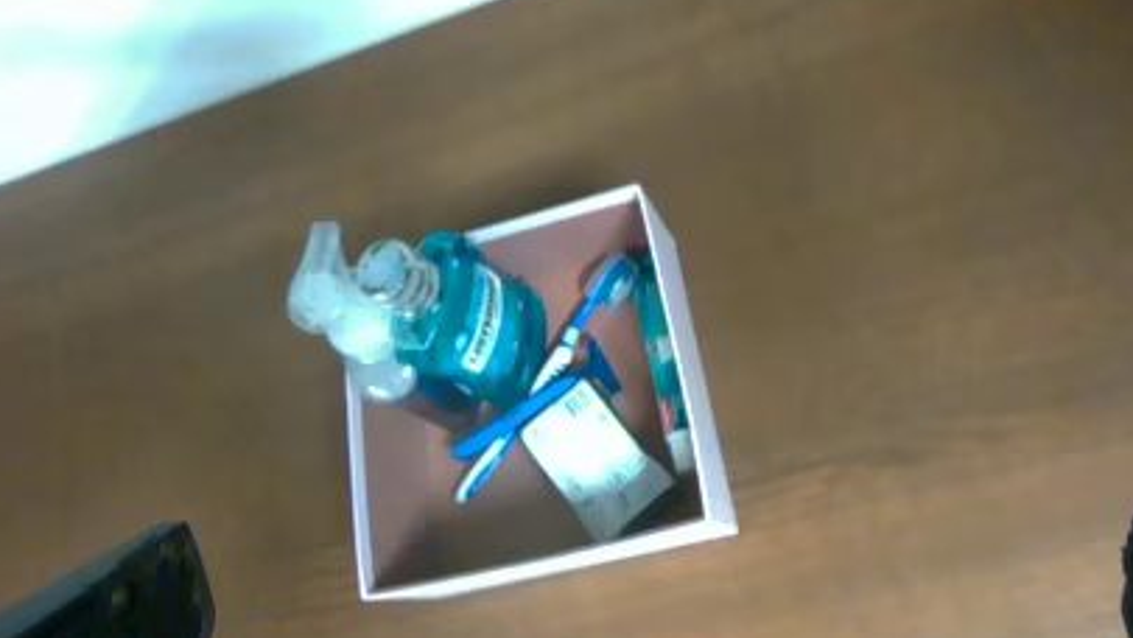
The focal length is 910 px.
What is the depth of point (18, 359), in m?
0.71
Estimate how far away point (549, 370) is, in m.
0.58
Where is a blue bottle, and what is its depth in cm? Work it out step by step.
Location: (465, 309)
Opposite edges: (411, 366), (490, 267)
Span in the image = sqrt((490 - 411)**2 + (366 - 267)**2) = 127 px
Physical span ~ 6.9 cm
Distance from the camera = focal length * physical span / span in the image = 910 * 6.9 / 127 = 49.4 cm
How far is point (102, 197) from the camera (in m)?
0.75
